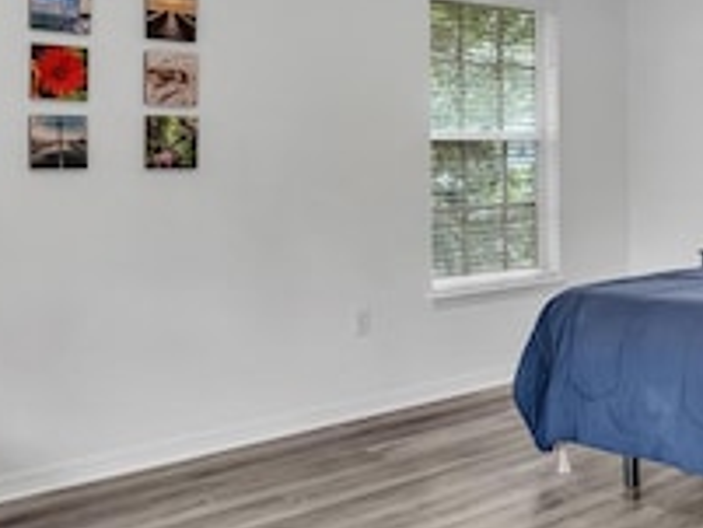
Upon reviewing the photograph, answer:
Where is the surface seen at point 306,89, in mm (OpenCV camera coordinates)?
(-177, -770, 4762)

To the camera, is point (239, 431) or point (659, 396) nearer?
point (659, 396)

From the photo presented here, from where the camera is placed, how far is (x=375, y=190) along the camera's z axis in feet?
16.5

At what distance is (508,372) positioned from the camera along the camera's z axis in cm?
561

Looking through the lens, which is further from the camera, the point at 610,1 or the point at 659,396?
the point at 610,1

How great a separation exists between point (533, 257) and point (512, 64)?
3.48 feet

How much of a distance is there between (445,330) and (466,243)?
0.49m

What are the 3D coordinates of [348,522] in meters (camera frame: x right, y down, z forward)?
(0.01, 0.83, 3.64)

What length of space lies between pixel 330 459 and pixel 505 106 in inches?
86.6

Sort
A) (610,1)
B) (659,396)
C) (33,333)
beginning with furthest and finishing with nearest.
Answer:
1. (610,1)
2. (33,333)
3. (659,396)

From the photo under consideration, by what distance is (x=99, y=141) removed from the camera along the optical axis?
14.0ft

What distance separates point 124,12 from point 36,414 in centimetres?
152

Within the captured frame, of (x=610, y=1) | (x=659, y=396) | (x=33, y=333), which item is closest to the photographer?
(x=659, y=396)

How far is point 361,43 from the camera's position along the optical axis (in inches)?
193

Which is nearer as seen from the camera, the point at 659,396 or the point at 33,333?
the point at 659,396

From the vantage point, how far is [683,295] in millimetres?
3474

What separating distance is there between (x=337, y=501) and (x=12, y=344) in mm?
1289

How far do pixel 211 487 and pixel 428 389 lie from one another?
1460 millimetres

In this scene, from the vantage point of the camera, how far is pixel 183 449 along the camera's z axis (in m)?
4.53

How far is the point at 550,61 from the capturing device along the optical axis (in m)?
5.69

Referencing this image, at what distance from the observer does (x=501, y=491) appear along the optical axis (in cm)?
385

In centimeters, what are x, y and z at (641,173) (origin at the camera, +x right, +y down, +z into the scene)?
(167, -52, 597)

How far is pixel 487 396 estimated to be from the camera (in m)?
5.31
